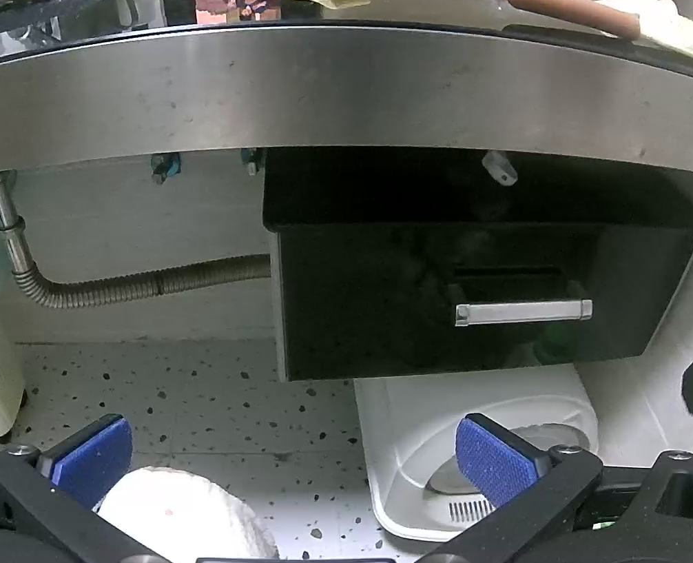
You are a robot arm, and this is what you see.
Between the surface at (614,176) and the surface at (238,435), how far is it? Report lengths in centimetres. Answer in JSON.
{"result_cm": 76.4}

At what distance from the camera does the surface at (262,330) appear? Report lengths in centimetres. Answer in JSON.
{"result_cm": 109.1}

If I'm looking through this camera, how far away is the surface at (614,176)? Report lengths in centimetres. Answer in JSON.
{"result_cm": 50.3}

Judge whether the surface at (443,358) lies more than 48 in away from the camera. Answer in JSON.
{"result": false}

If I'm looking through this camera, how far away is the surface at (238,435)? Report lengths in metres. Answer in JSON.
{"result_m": 0.918}

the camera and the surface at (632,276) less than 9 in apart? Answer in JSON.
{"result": false}

